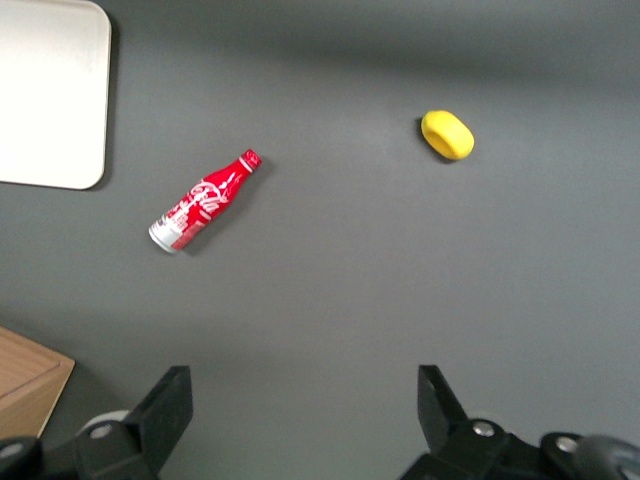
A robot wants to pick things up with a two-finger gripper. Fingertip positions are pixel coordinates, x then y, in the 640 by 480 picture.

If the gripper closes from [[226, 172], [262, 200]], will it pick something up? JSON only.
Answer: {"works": false, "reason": "finger_hits_object"}

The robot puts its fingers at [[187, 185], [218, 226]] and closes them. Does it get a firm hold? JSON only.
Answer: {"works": true}

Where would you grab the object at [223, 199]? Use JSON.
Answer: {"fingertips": [[192, 180], [227, 216]]}

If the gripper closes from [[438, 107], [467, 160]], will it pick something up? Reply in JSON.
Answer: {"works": true}

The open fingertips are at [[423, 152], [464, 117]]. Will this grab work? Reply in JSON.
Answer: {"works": true}

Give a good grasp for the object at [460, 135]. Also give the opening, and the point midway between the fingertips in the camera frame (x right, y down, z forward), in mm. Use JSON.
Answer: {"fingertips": [[428, 153], [461, 117]], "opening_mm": 73, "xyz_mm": [180, -156, 572]}

